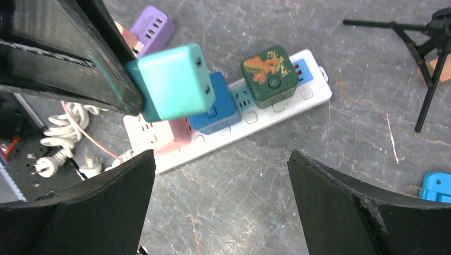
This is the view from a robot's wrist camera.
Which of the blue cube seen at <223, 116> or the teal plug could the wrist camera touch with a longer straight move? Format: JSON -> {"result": "the blue cube"}
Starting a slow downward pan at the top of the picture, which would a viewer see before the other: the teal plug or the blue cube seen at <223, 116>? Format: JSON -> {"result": "the teal plug"}
